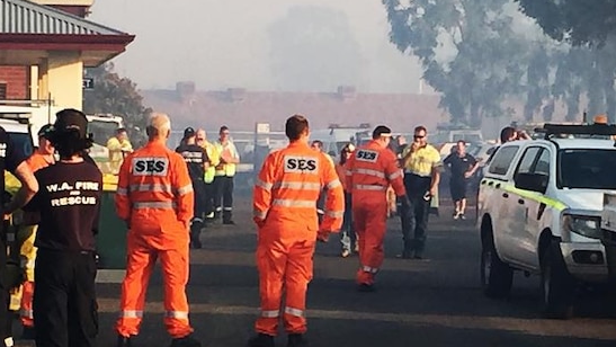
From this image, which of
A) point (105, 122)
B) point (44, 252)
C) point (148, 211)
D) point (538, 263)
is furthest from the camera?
point (105, 122)

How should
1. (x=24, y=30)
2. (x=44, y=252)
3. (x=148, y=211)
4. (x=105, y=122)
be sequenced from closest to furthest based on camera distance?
(x=44, y=252) → (x=148, y=211) → (x=105, y=122) → (x=24, y=30)

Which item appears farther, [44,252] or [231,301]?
[231,301]

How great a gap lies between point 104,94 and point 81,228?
59445mm

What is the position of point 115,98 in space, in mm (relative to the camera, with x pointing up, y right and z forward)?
(3089, -7942, 70335)

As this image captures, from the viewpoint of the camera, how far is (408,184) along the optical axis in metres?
25.5

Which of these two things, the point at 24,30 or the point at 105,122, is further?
the point at 24,30

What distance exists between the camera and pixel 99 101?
223 ft

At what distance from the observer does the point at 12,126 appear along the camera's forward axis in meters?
17.9

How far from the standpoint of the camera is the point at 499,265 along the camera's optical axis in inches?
749

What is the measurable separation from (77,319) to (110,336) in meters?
4.43

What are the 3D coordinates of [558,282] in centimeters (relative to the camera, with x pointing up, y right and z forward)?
(-105, 242, 1657)

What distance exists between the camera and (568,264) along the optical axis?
16.5 metres

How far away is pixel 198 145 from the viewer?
28943 mm

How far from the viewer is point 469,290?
2009cm

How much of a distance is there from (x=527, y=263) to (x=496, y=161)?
299 centimetres

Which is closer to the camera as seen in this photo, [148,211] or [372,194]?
[148,211]

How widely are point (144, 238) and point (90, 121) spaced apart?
909cm

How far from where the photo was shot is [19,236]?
12.6 m

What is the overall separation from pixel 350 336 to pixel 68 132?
16.4ft

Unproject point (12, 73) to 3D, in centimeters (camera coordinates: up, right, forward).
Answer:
(222, -657, 3792)

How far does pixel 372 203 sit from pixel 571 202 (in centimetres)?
332

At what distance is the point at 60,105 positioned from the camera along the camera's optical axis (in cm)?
2872
